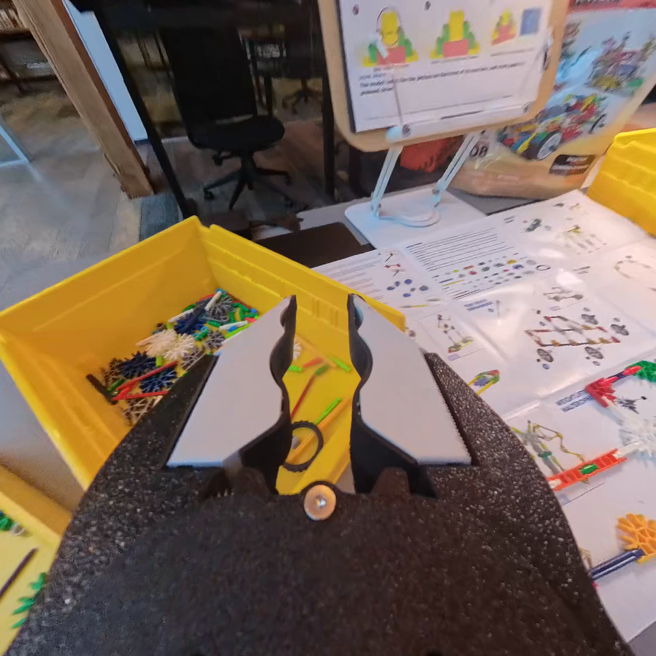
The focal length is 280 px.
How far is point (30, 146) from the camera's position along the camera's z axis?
2.940m

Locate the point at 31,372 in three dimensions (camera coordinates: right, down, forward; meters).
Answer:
(-0.225, 0.034, 0.209)

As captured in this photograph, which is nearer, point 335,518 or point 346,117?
point 335,518

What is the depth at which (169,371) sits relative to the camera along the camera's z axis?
1.002 feet

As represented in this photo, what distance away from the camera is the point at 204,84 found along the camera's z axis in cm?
165.4

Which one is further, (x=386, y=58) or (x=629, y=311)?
(x=629, y=311)

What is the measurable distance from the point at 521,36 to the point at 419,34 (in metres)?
0.149

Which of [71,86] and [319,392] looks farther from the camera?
[71,86]

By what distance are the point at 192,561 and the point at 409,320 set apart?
332mm

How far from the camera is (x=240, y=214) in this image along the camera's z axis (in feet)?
1.593

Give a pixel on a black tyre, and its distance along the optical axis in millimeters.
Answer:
(303,445), 249 millimeters

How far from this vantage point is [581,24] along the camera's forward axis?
0.387 m

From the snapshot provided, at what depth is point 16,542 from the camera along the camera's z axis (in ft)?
0.699

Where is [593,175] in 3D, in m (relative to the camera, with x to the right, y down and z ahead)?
(0.573, -0.328, 0.593)

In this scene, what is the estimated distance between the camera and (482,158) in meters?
0.521

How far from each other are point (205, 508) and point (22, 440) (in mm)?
355

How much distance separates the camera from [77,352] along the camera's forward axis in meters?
0.288

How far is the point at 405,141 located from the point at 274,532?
1.381ft
